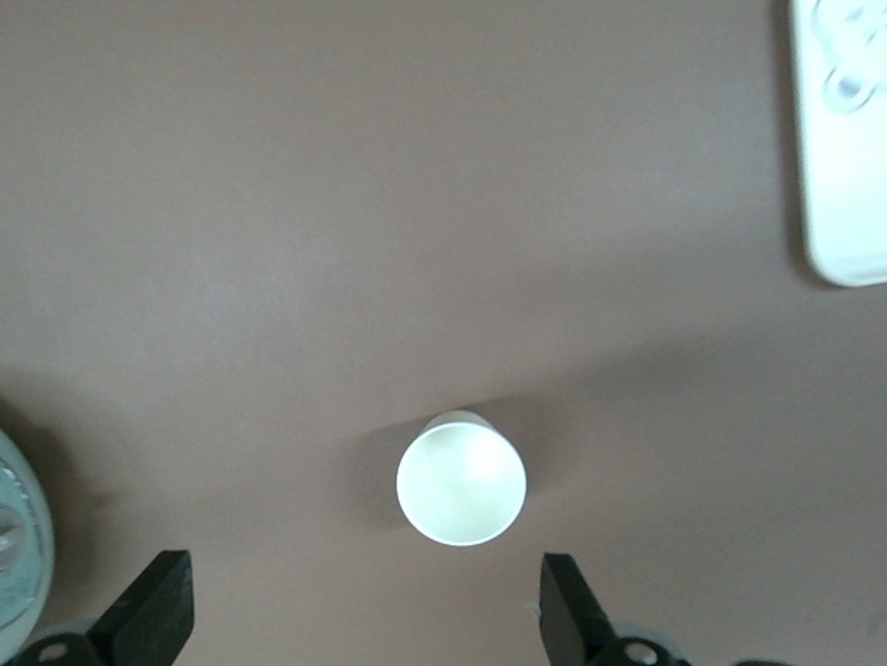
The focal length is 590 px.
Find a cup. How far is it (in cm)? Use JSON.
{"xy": [454, 510], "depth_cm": 36.3}
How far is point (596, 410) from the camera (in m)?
0.430
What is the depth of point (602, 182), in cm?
41.0
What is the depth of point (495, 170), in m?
0.411
